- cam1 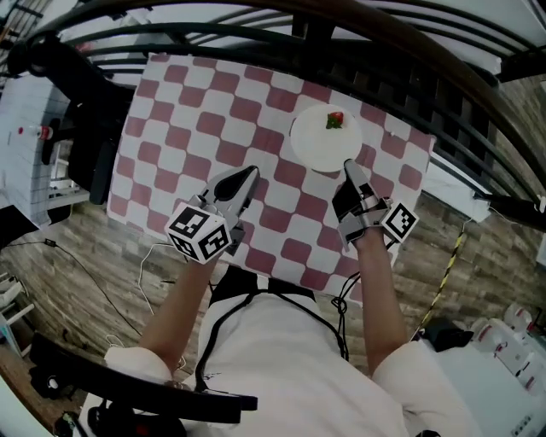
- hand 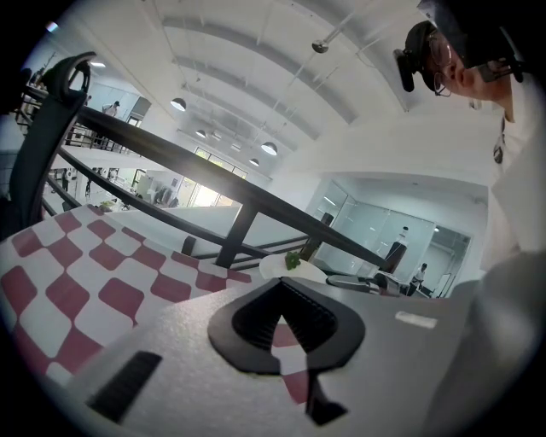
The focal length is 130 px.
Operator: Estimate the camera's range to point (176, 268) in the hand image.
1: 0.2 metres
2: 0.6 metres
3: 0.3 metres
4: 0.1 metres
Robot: 3
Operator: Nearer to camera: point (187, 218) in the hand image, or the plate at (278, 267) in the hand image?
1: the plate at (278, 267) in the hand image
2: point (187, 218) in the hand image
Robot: 1
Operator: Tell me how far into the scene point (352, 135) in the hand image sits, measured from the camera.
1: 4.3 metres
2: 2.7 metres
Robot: 2
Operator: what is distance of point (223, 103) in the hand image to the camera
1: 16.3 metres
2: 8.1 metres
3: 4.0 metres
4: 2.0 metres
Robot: 3
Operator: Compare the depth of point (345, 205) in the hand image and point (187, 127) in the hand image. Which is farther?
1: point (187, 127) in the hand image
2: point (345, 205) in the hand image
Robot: 1
